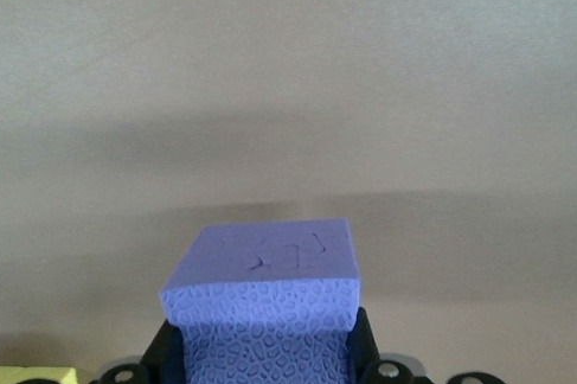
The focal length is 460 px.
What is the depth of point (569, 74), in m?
0.237
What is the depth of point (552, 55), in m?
0.236
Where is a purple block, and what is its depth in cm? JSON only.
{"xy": [264, 332], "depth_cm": 13.9}
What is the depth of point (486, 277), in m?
0.262
